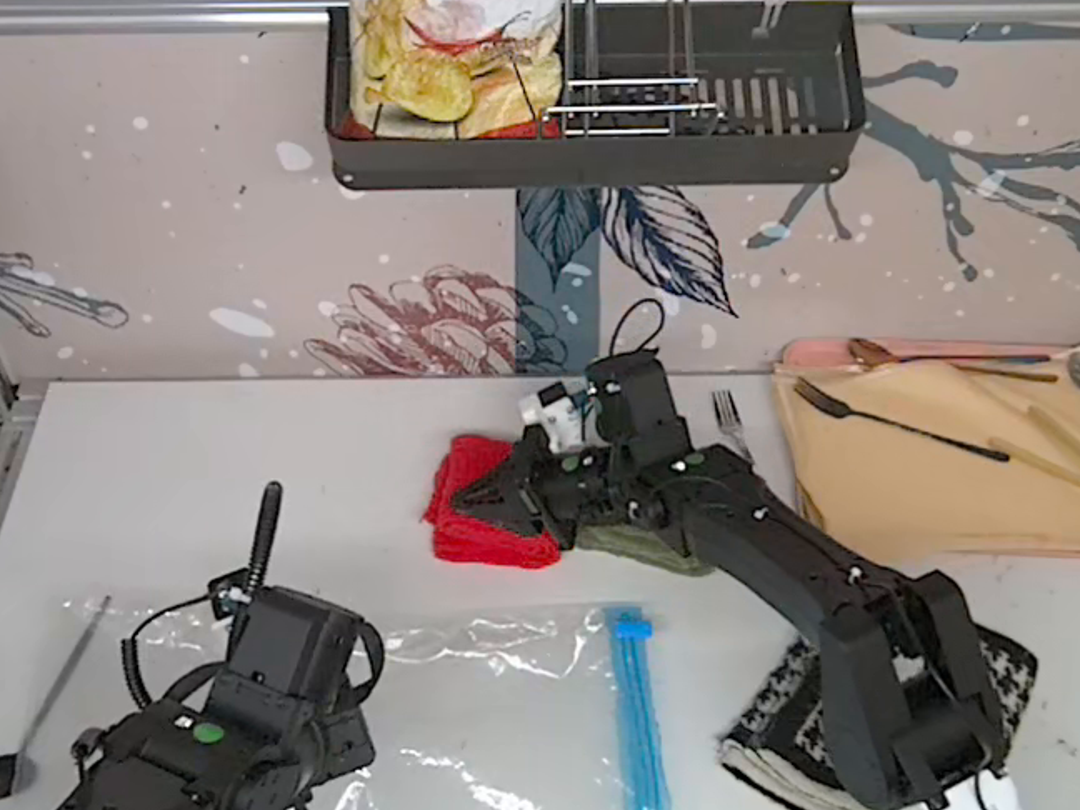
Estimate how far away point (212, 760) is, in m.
0.609
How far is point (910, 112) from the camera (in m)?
1.086
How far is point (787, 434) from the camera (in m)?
1.176
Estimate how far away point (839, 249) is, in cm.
119.7
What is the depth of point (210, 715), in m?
0.667
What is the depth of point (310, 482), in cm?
115.4
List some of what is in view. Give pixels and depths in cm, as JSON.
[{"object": "black white houndstooth scarf", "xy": [782, 737], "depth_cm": 92.9}, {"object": "beige cloth napkin", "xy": [1077, 445], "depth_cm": 117.0}, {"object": "pink tray", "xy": [845, 350], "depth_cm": 125.3}, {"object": "black fork", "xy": [824, 399], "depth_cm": 122.2}, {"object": "gold spoon", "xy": [865, 352], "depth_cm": 124.7}]
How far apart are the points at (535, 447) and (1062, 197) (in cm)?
58.4
